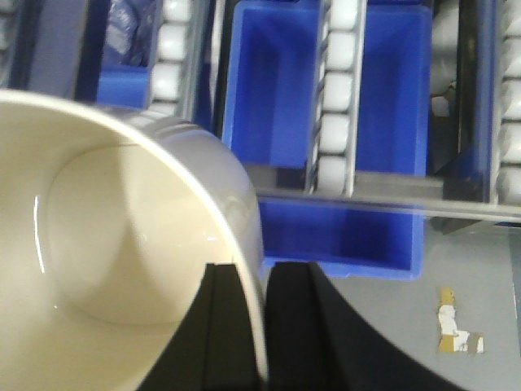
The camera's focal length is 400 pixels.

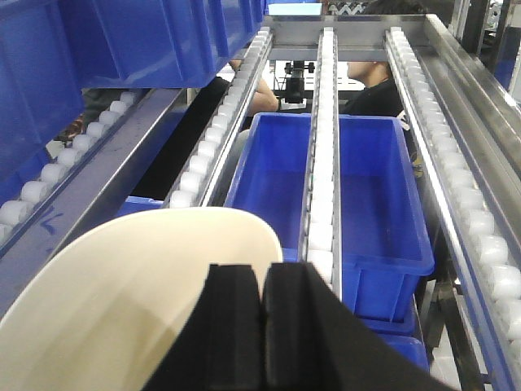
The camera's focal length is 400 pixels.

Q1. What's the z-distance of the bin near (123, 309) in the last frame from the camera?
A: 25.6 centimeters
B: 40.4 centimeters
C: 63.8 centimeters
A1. A

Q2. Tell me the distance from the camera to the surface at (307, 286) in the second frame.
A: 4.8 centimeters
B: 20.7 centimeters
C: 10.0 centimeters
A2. C

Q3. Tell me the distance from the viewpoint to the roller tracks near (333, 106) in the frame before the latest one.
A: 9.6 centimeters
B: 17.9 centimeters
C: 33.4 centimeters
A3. C

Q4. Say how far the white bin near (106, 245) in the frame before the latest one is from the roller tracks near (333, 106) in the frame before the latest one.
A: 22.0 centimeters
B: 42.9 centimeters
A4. A

